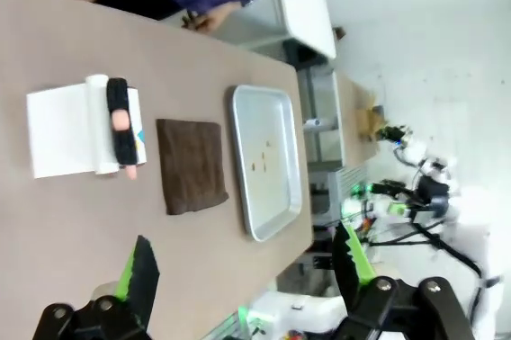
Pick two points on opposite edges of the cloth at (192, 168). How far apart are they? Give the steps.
Physical span ≈ 16.2 cm
Opposite edges: (187, 121), (197, 210)
Span in the image = √((197 − 187)² + (210 − 121)²) = 90 px
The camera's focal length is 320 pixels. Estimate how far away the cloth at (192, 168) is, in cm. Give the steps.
Depth = focal length × physical span ÷ span in the image = 320 × 16.2 ÷ 90 = 57.6 cm
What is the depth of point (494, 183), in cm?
281.8
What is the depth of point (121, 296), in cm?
9.9
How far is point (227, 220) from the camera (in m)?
0.667
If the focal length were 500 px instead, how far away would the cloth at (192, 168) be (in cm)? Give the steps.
Depth = focal length × physical span ÷ span in the image = 500 × 16.2 ÷ 90 = 90.0 cm
